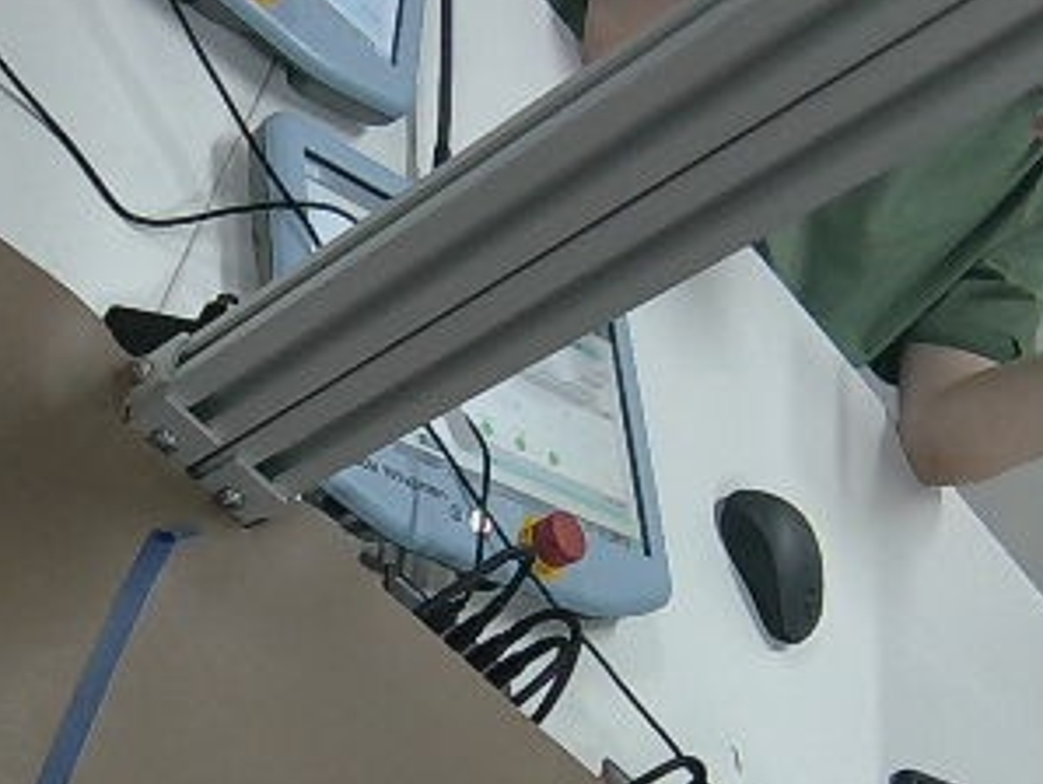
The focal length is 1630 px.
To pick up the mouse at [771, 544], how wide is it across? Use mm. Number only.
58
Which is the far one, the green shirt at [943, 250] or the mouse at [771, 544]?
green shirt
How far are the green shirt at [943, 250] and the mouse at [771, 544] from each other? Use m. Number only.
0.440
